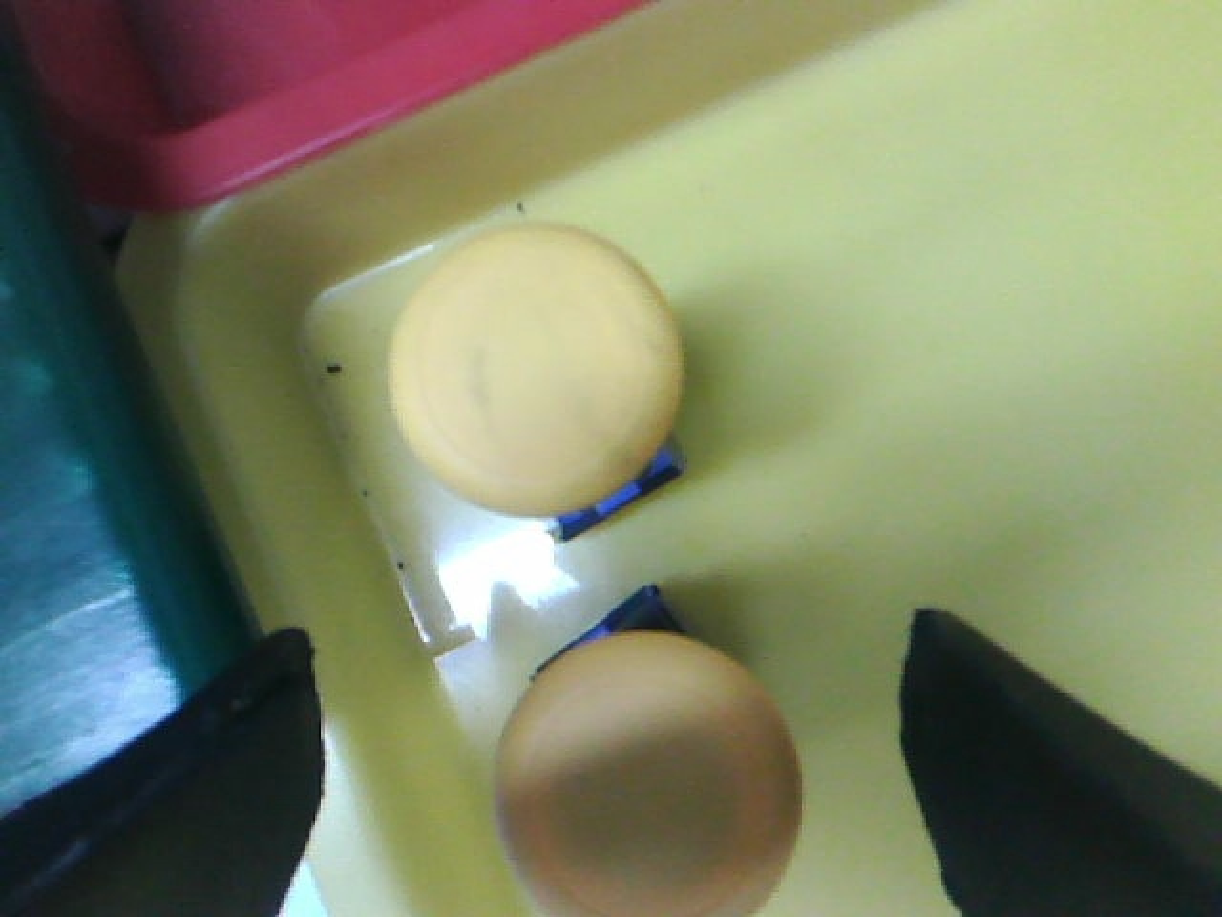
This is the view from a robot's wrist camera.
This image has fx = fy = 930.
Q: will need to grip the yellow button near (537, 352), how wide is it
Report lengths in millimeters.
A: From the image, the width of the yellow button near (537, 352) is estimated at 37 millimeters.
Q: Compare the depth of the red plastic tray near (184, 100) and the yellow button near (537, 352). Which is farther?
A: For the red plastic tray near (184, 100) versus the yellow button near (537, 352), the deeper object is the red plastic tray.
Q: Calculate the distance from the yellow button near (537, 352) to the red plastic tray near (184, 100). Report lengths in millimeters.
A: Measured point to point, the yellow button near (537, 352) and the red plastic tray near (184, 100) are 134 millimeters apart.
